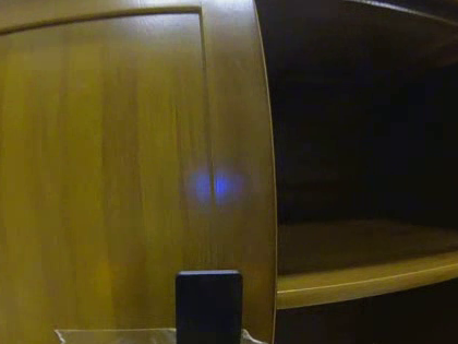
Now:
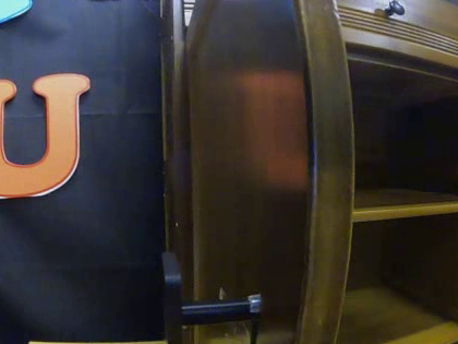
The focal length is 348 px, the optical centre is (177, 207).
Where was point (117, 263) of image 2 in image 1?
hidden
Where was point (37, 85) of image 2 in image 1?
out of view
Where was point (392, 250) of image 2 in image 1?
[372, 304]
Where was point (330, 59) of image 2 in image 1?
moved
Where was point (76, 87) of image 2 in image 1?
out of view
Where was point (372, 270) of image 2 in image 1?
[344, 329]
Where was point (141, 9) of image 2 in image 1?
hidden
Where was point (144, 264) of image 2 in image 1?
hidden
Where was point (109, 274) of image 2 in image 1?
hidden
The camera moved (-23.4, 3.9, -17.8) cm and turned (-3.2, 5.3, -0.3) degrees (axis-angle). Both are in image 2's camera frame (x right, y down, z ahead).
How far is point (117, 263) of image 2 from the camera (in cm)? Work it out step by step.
Match in image 1: hidden, so can't triangulate
Depth ≈ 73.8 cm
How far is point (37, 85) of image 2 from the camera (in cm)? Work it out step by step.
Match in image 1: out of view, so can't triangulate
Depth ≈ 65.0 cm
